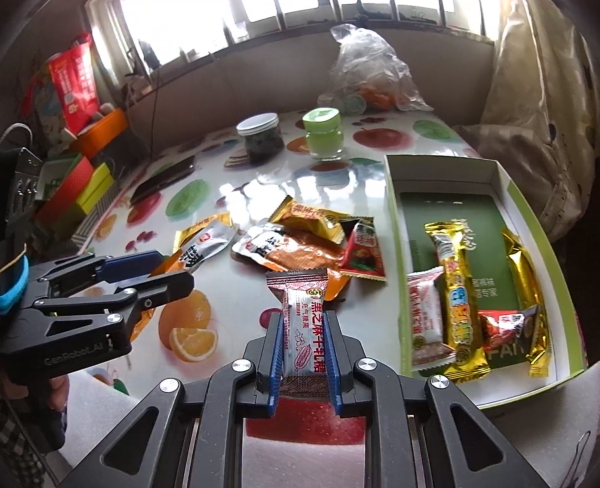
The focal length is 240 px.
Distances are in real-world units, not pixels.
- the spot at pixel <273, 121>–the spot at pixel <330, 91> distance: 196 mm
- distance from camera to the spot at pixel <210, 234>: 174 mm
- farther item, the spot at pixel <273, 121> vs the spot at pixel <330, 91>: the spot at pixel <330, 91>
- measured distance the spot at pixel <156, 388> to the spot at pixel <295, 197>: 249 mm
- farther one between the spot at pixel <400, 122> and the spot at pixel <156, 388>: the spot at pixel <400, 122>
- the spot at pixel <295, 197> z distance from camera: 281 mm
